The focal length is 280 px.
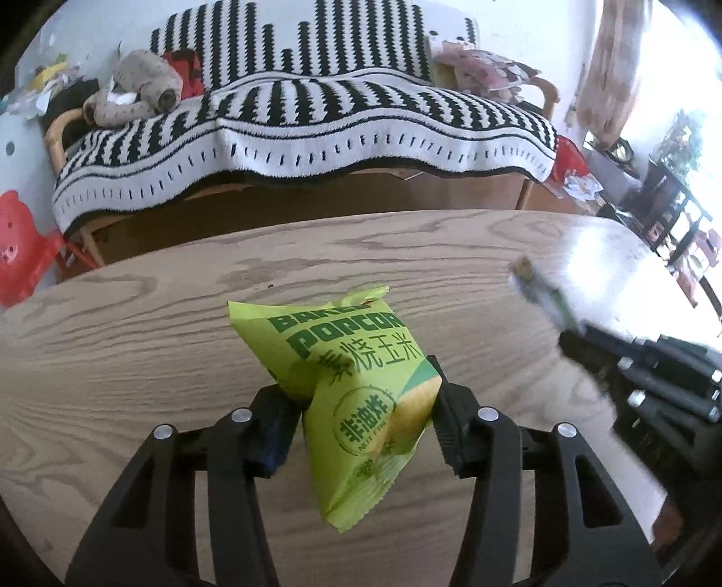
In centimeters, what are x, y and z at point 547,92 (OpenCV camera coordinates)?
(67.8, -73.4, 64.1)

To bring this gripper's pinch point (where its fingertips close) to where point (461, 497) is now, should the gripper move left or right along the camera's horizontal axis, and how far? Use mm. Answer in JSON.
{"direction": "right", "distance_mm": 51}

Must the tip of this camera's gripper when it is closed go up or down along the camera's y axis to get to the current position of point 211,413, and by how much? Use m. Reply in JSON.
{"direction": "down", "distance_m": 0.033}

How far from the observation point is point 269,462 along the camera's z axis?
63 mm

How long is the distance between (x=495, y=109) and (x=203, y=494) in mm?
972

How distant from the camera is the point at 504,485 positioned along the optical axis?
0.150 feet

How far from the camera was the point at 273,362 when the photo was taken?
8.4cm

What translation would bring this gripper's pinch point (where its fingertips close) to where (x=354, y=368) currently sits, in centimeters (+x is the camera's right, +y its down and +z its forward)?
(-0.2, -1.3, -5.4)

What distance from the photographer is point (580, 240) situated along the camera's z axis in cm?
26.9

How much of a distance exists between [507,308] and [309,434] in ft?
0.570

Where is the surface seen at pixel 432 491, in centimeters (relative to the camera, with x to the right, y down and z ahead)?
(3.5, 10.0, 11.1)

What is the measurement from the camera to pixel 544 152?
70.7 cm

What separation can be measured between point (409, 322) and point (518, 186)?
116.3 cm

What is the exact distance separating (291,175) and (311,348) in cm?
61.3

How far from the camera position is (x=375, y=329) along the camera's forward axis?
0.094m

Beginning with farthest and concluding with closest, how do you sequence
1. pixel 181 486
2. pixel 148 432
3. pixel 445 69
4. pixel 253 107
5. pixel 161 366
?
pixel 445 69 > pixel 253 107 > pixel 161 366 > pixel 148 432 > pixel 181 486

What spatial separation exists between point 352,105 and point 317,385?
0.654m

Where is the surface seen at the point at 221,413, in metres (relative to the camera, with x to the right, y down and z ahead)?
(-0.078, 0.067, 0.130)

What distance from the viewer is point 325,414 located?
7.4 centimetres

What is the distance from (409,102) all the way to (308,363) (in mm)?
711

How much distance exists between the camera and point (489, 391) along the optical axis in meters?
0.148

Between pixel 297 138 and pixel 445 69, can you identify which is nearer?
pixel 297 138

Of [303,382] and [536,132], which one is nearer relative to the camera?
[303,382]

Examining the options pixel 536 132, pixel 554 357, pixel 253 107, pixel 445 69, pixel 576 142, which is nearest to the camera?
pixel 554 357

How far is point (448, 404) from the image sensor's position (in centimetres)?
8.2

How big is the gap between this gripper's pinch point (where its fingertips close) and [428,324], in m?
0.066

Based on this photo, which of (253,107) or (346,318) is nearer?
(346,318)
